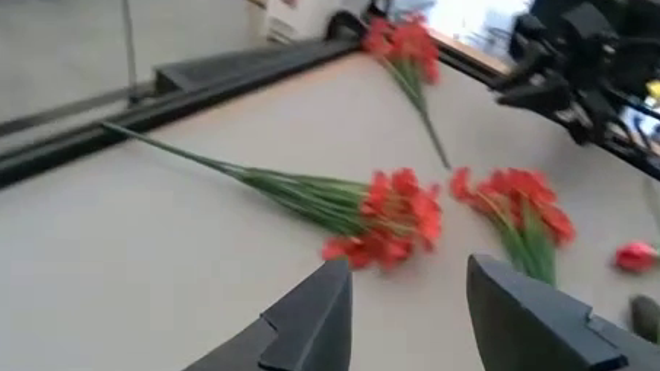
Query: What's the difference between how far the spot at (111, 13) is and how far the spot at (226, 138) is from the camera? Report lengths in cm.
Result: 202.6 centimetres.
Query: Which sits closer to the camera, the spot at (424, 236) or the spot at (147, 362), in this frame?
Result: The spot at (147, 362).
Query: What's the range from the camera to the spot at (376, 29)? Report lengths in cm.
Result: 77.4 centimetres.
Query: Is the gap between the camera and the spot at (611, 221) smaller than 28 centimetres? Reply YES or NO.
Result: NO.
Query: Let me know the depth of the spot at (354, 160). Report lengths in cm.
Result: 51.2 centimetres.
